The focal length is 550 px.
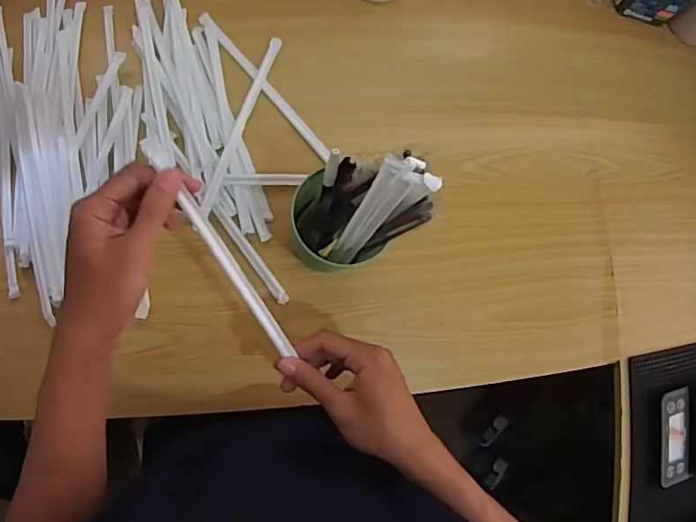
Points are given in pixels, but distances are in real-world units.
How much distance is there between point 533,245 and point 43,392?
1.737 feet

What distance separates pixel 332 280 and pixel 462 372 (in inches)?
7.04

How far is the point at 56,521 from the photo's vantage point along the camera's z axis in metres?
0.314

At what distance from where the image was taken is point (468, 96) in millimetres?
618

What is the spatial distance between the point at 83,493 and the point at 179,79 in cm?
42.9

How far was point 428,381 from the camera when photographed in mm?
584

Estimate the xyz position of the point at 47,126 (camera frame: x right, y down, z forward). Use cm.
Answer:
(-32.1, -15.0, 51.2)

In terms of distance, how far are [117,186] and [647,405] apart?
0.636 meters

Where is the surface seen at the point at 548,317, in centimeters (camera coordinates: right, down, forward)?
(23.6, 6.3, 60.6)

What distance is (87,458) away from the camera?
0.344 m

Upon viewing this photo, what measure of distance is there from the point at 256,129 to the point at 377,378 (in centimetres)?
30.6

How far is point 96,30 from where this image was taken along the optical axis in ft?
1.820

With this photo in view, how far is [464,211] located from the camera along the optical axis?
2.020 feet

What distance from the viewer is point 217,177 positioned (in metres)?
0.545

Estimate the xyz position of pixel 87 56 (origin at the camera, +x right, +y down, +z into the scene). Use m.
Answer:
(-0.296, -0.242, 0.548)

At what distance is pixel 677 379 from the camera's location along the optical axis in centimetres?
60.2

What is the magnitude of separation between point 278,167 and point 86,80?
0.814 feet

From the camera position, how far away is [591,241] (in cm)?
62.3
